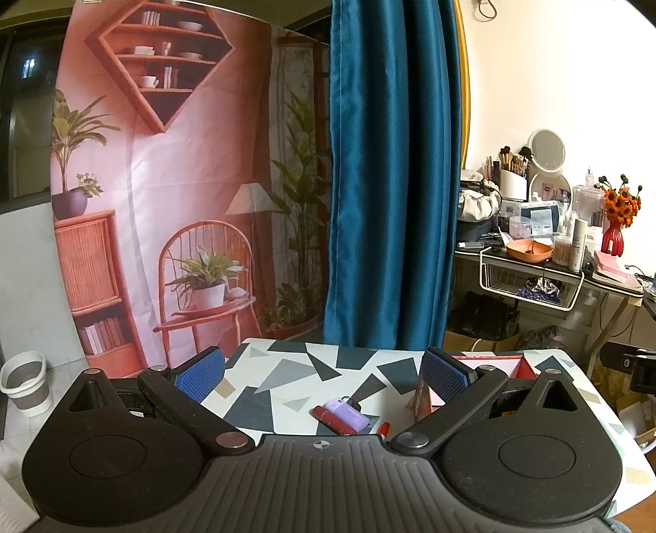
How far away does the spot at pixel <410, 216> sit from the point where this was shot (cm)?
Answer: About 78.1 cm
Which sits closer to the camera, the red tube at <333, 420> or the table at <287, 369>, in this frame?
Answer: The red tube
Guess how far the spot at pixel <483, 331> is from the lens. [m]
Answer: About 1.161 m
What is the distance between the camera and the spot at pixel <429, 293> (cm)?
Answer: About 83.2 cm
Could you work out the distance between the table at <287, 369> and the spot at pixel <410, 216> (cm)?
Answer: About 50.8 cm
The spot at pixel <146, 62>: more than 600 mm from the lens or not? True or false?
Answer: True
